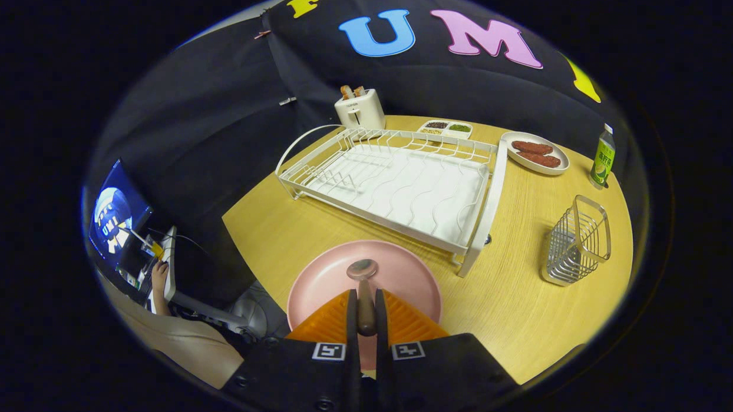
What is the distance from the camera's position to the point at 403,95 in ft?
2.056

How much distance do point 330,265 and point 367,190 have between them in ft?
0.606

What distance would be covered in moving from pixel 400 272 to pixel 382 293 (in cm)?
10.3

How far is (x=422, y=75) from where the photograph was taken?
0.515 metres

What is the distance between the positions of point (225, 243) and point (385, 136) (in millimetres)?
942

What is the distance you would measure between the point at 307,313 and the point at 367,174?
1.071 feet

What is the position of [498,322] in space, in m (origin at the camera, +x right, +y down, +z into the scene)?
(0.154, 0.152, 0.143)

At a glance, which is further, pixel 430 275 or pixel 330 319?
pixel 430 275

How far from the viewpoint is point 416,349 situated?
57mm

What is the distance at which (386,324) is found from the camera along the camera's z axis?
0.087m

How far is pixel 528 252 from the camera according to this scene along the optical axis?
0.630 ft

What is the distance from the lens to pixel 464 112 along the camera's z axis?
1.810 ft

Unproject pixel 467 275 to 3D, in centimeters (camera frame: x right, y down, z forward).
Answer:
(12.8, 9.9, 20.6)

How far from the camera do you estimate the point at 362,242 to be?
10.01 inches

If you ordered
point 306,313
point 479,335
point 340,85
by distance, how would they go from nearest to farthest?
point 479,335 < point 306,313 < point 340,85

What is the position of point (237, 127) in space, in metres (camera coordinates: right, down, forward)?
(-0.590, -0.426, 0.672)

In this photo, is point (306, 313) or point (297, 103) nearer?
point (306, 313)

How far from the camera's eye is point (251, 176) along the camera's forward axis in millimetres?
810

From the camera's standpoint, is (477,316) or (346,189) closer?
(477,316)

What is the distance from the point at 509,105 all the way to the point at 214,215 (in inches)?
52.00

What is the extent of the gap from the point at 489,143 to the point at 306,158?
46.9 centimetres

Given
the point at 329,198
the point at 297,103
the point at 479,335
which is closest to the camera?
the point at 479,335

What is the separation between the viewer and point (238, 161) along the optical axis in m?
0.739
